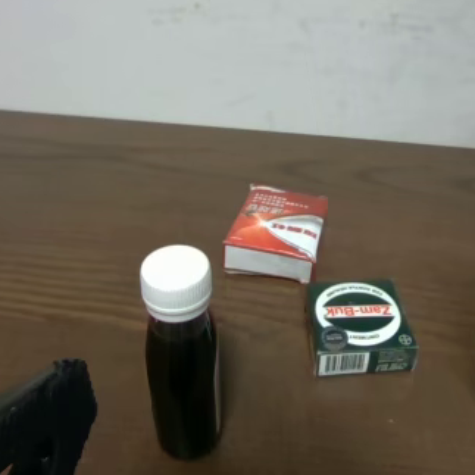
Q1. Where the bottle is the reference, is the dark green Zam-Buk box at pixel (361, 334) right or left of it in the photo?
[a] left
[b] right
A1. b

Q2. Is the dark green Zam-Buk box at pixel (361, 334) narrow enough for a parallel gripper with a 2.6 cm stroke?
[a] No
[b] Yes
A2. a

